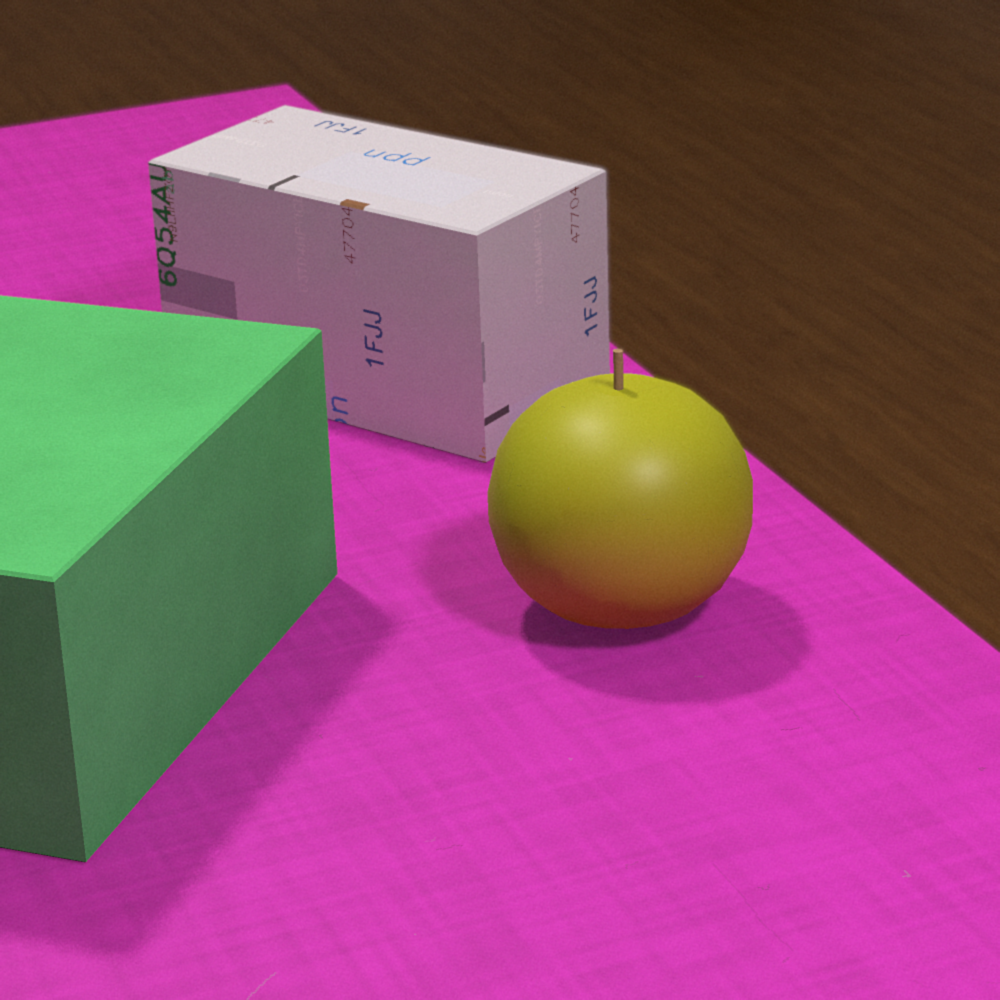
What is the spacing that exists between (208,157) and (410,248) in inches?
3.42

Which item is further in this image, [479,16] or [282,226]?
[479,16]

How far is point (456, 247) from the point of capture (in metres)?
0.780

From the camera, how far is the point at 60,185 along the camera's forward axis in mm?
1042

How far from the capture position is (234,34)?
146.54 inches

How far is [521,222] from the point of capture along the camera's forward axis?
0.790 metres

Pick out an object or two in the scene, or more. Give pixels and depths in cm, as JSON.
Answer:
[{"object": "box", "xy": [395, 266], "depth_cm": 79.6}]

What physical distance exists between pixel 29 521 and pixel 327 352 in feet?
0.732

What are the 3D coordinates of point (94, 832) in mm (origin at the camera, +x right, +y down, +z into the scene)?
(-91, 74, 621)

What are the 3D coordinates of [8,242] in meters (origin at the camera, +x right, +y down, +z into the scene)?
(-0.174, -0.091, 0.987)

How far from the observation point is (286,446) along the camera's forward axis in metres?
0.699

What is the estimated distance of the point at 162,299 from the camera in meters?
0.860

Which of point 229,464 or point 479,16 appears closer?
point 229,464

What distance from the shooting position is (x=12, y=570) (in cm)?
59.3

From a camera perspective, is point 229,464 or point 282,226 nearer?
point 229,464

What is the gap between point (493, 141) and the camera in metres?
3.274

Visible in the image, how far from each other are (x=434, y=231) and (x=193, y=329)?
97mm

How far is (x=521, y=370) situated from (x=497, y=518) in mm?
120
